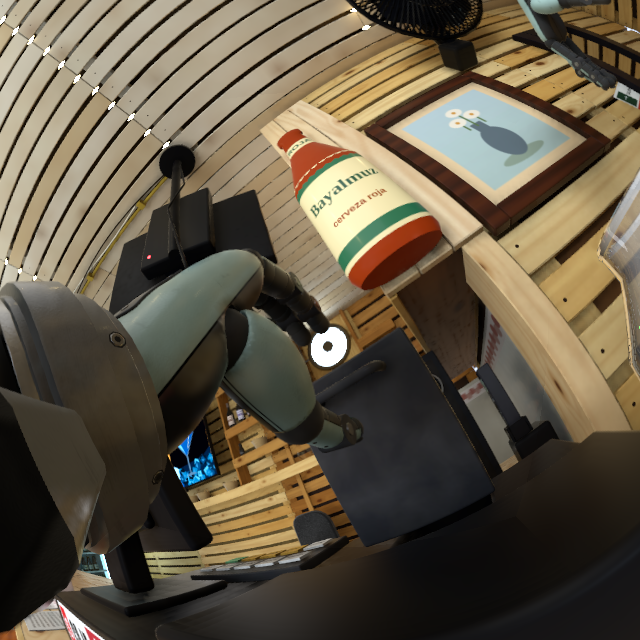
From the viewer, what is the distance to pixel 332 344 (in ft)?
7.994

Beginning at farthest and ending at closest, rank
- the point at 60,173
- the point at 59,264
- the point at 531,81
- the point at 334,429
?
the point at 59,264
the point at 60,173
the point at 531,81
the point at 334,429

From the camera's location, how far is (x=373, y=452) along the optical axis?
21.1cm

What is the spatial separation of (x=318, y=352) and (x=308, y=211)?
6.440 feet

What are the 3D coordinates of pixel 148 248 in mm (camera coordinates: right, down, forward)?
(-494, -206, 719)

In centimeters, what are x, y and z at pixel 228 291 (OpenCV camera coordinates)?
(-3.0, -0.9, 9.3)

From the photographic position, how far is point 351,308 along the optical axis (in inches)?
98.55

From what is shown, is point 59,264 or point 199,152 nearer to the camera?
point 199,152

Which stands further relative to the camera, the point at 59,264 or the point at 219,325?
the point at 59,264

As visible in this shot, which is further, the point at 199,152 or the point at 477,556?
the point at 199,152

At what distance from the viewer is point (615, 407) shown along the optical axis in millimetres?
257

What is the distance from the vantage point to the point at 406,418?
20.7 centimetres

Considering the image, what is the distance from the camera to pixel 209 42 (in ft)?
2.430

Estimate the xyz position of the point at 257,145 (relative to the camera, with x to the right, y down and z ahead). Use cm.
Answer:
(-29.2, -81.6, 116.7)

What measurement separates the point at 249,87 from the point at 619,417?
1514 millimetres

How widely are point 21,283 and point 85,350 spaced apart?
0.076 feet

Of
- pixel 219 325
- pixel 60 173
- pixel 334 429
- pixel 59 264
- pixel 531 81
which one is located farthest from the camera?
pixel 59 264

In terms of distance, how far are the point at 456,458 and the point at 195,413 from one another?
0.640ft

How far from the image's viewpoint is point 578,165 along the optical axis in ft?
1.190

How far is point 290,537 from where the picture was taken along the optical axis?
200.3 cm

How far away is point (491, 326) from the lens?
31.49 inches

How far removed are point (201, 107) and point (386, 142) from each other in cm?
91.7

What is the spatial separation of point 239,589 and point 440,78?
1.365 metres
